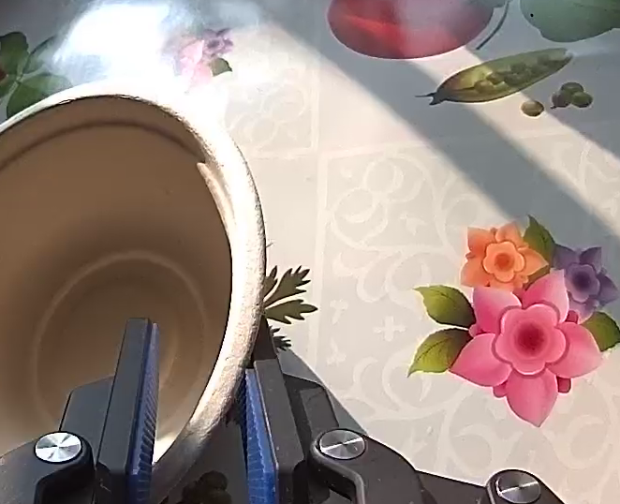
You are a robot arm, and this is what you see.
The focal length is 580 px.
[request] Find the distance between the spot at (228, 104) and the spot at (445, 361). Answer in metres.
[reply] About 0.127 m.
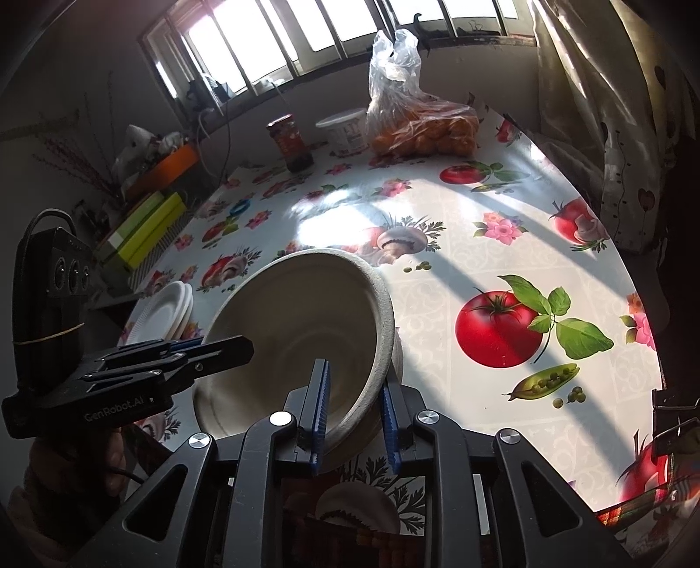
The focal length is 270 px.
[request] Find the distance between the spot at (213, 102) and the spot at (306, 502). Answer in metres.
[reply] About 0.957 m.
